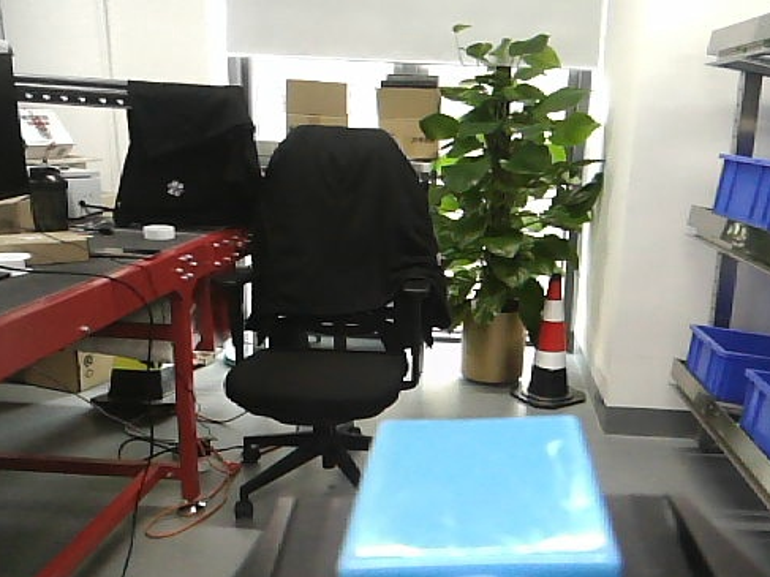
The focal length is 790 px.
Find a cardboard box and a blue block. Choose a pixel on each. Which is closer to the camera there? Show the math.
Cardboard box: at (312, 101), depth: about 295.1 cm
Blue block: at (481, 557), depth: about 7.9 cm
Comparison: 7.9 < 295.1
Closer to the camera: blue block
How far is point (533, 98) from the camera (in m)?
3.033
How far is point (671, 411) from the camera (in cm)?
276.0
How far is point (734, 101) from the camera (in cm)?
250.2
